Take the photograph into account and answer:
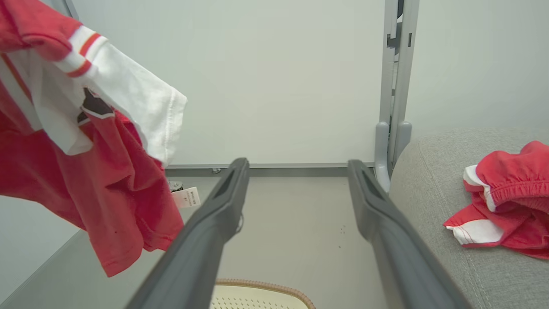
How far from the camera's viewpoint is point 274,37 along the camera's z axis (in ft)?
2.35

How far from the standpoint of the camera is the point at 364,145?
839 mm

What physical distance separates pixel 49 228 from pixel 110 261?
70.2cm

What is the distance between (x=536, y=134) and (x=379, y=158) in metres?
0.45

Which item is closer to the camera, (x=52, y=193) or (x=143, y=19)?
(x=52, y=193)

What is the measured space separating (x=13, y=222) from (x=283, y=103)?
805 millimetres

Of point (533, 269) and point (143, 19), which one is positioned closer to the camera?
point (533, 269)

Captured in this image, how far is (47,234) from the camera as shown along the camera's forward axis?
73.2cm

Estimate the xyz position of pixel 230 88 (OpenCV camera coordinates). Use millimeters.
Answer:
(-147, -223, 834)

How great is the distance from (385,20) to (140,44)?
2.501 feet

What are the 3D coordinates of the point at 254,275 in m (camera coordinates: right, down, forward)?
(-0.053, 0.321, 0.674)

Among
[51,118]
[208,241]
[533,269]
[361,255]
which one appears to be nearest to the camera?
[208,241]

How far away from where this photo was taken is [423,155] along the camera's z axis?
0.46 m

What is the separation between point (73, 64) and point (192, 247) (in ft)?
0.42

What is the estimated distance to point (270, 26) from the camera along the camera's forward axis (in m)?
0.70

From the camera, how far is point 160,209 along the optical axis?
0.886 ft

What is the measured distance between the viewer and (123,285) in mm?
724

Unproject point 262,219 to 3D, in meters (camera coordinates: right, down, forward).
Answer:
(-0.037, 0.217, 0.835)

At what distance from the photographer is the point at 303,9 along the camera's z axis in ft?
2.17

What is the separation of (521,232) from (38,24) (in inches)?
17.61

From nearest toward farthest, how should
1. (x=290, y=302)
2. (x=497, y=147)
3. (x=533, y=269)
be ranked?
(x=533, y=269) → (x=497, y=147) → (x=290, y=302)

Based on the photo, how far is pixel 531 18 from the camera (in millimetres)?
546

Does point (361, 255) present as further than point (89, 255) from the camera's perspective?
No
